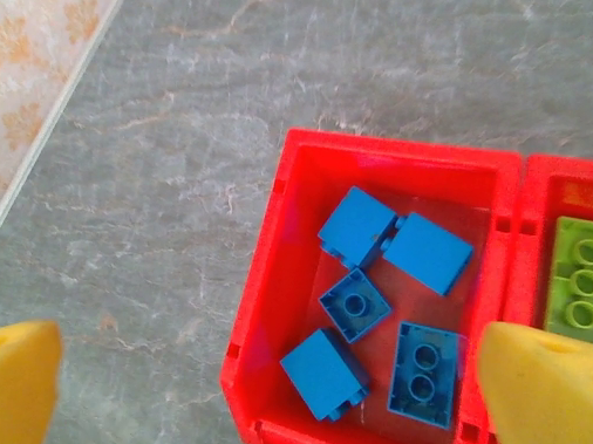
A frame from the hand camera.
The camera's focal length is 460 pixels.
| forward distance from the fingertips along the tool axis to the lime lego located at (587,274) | 11 cm. |
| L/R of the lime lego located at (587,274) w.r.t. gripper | Right. |
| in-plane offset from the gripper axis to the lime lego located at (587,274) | Right by 16 cm / down by 7 cm. |
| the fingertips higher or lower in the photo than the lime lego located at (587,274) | Lower. |
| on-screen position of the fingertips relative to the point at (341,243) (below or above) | Below. |
